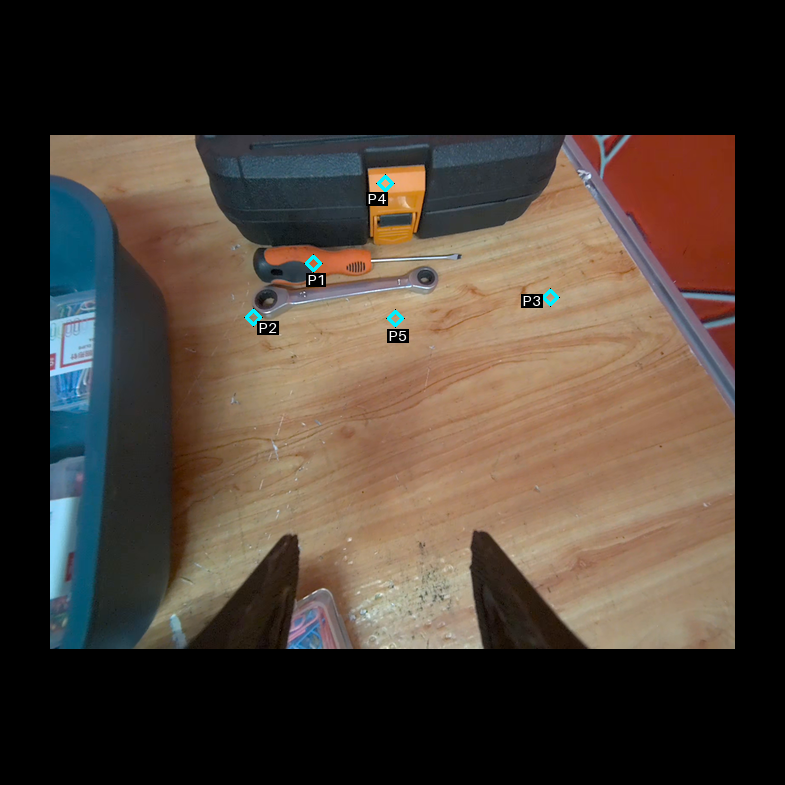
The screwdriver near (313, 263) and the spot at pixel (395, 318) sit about 6.9 centimeters from each other.
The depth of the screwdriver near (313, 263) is 20.4 centimeters.
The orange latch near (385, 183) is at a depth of 18.1 centimeters.
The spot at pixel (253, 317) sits 21.2 centimeters from the camera.
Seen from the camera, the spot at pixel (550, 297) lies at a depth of 22.9 centimeters.
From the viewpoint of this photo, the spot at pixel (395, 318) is 21.7 centimeters away.
